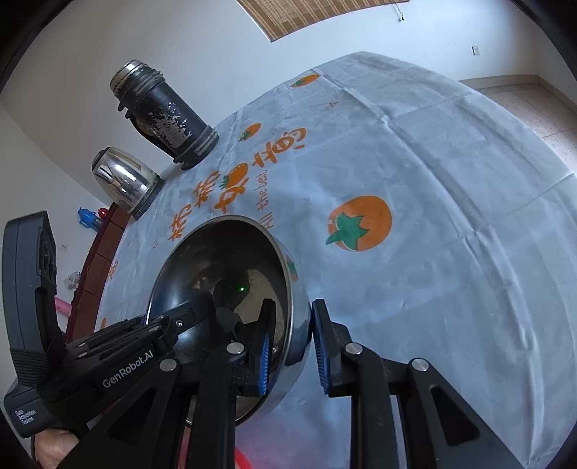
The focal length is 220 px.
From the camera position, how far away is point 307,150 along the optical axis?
25.9cm

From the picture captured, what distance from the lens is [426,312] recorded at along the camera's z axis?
11.3cm

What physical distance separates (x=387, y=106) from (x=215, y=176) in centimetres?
30.0

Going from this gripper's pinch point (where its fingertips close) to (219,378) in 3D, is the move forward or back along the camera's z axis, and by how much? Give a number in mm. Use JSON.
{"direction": "back", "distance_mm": 69}

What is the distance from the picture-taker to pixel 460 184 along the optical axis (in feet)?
0.446

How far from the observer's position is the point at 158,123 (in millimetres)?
377

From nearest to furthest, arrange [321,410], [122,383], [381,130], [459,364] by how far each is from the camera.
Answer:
[122,383]
[459,364]
[321,410]
[381,130]

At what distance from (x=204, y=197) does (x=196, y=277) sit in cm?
21.4

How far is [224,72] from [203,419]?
5.424 feet

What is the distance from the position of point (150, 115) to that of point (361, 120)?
440 mm

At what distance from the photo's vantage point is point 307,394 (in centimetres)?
12.4

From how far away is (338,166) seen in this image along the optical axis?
215 millimetres

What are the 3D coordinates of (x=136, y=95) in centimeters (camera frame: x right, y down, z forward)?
(-33.2, -33.0, 30.3)

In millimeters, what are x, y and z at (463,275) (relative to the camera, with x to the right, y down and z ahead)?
(110, 17, 110)

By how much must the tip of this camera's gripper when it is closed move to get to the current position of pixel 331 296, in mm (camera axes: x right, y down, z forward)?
(28, -3, 23)

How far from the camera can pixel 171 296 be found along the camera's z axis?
0.159 metres

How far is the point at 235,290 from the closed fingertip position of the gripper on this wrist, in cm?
5.2

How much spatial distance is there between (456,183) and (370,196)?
7.9 centimetres

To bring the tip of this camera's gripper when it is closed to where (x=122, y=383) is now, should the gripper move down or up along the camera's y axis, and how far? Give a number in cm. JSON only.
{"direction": "down", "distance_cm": 2.2}

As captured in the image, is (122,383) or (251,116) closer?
(122,383)

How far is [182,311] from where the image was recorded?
12.9cm

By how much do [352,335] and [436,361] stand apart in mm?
58

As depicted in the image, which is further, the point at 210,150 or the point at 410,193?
the point at 210,150

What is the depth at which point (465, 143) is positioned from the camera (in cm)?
14.7

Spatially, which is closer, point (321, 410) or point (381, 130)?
point (321, 410)

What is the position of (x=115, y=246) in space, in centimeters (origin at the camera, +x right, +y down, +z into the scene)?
(-178.9, -2.1, 175.3)

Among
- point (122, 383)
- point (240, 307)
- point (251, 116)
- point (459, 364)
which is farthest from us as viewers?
point (251, 116)
